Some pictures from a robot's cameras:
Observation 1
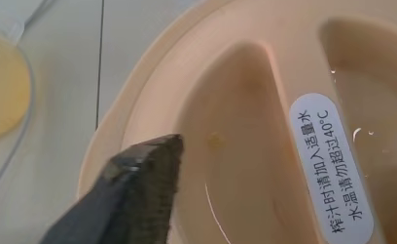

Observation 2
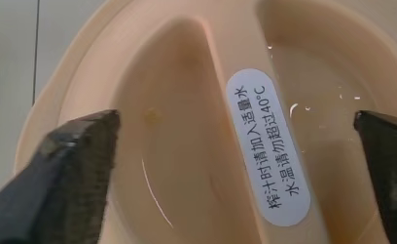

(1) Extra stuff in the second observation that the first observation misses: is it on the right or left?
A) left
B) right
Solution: B)
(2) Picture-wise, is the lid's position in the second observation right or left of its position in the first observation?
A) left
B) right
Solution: A)
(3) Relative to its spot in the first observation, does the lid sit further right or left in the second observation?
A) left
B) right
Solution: A)
